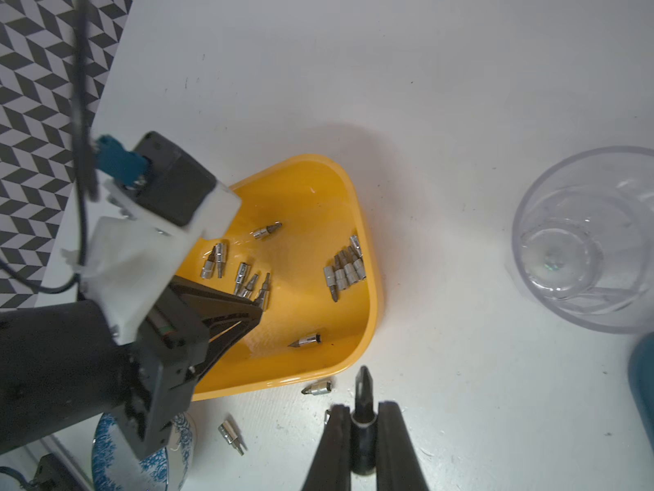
**Judge whether the desktop at (466,382) lies more than 10 cm away from the camera. (Y/N)**
Y.

**In this picture, how far from the camera is the spot at pixel (84,361)?**
13.1 cm.

**Give me the range from the camera to the cup at (614,242).**
19.2 cm.

**Has the spot at pixel (108,457) got more than 20 cm of space between it and the camera? (Y/N)**
Y.

